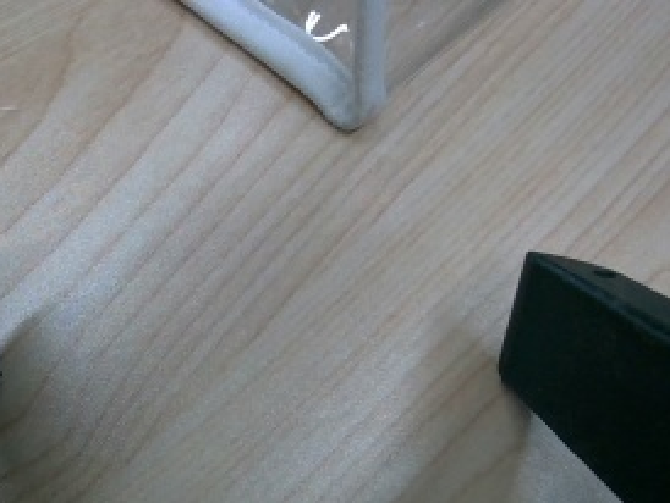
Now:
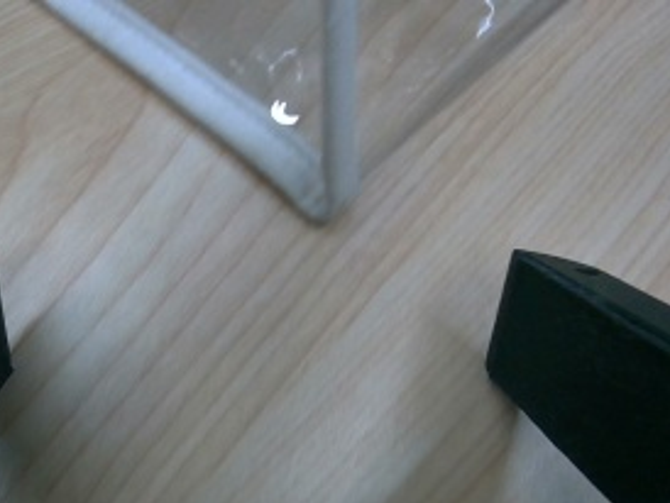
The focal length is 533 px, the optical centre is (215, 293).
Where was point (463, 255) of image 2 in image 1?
[482, 162]
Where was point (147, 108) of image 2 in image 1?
[186, 29]
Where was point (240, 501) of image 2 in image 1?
[276, 370]
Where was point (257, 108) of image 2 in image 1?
[292, 27]
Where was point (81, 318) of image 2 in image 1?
[127, 211]
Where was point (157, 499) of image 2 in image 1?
[200, 366]
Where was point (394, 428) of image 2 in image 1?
[418, 310]
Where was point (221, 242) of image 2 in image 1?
[256, 147]
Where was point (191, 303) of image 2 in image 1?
[229, 200]
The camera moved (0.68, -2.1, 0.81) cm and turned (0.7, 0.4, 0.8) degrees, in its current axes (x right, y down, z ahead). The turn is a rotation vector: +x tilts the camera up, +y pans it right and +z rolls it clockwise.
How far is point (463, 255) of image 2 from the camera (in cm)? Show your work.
Same point in image 1: (482, 162)
Lens distortion: small
Corrected for the turn = (482, 162) rotated by (-0.7, -0.4, -0.8) degrees = (475, 166)
Shift in y = 166 - 255 = -89 px
Pixels from centre = 166 - 293 = -127 px
Depth = (focal length · move down - pixels from centre · move ahead) / shift = (533 · (-2.1) - (-127) · 0.81) / (-89) = (-1119.3 - (-102.87)) / (-89) = -1016.43 / (-89) = 11.4 cm
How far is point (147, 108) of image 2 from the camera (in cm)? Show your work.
Same point in image 1: (186, 29)
Lens distortion: small
Corrected for the turn = (186, 29) rotated by (-0.7, -0.4, -0.8) degrees = (179, 37)
Shift in y = 37 - 108 = -71 px
Pixels from centre = 37 - 293 = -256 px
Depth = (focal length · move down - pixels from centre · move ahead) / shift = (533 · (-2.1) - (-256) · 0.81) / (-71) = (-1119.3 - (-207.36)) / (-71) = -911.94 / (-71) = 12.8 cm
